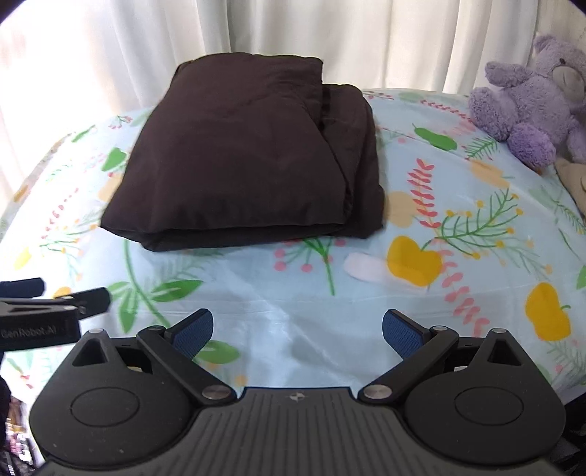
How much distance separates the camera from the sheet located at 421,234? A rough figure will do.
Answer: 28 centimeters.
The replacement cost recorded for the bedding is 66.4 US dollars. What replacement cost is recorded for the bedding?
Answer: The recorded replacement cost is 66.4 US dollars.
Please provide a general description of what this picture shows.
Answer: The picture shows a folded dark brown fabric item lying on a light floral-patterned cloth, with a purple stuffed bear at the upper right, pale curtains behind, and a black gripper in the foreground.
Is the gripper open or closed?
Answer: The gripper is open.
